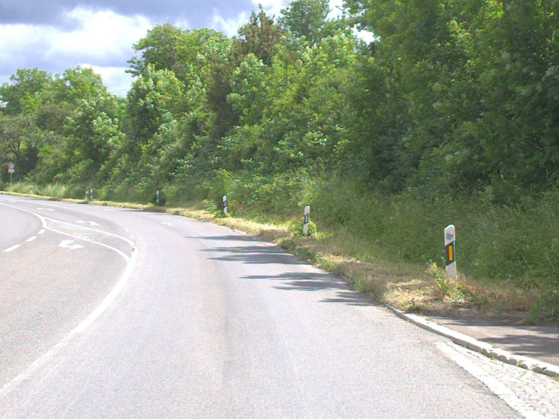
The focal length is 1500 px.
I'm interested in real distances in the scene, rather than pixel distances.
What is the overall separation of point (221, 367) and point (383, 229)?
2243 centimetres

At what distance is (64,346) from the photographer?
14061mm

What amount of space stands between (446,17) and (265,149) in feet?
122

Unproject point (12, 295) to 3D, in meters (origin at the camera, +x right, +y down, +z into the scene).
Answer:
(-3.55, 1.14, 19.91)

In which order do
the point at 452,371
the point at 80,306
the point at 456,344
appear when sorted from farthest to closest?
the point at 80,306, the point at 456,344, the point at 452,371

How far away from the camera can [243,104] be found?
3100 inches

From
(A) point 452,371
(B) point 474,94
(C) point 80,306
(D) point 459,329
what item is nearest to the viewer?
(A) point 452,371

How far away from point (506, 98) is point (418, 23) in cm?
713

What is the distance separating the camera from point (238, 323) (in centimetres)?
1672

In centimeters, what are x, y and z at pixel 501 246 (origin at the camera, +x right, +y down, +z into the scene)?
(332, 55, 2241)

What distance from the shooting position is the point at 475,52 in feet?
105

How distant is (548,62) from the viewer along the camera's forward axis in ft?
83.0

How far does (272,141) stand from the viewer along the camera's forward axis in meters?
67.5

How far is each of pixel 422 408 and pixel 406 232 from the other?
21.8 m

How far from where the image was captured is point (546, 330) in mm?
15848

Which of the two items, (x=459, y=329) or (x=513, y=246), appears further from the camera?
(x=513, y=246)

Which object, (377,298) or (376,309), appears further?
(377,298)

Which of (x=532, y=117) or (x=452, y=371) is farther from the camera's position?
(x=532, y=117)

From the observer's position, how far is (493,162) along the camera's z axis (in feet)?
84.6

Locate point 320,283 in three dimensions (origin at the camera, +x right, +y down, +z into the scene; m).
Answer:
(0.64, 1.17, 23.83)

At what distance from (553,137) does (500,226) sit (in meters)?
3.26

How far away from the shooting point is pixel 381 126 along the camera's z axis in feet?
123

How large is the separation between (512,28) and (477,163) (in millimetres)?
2383
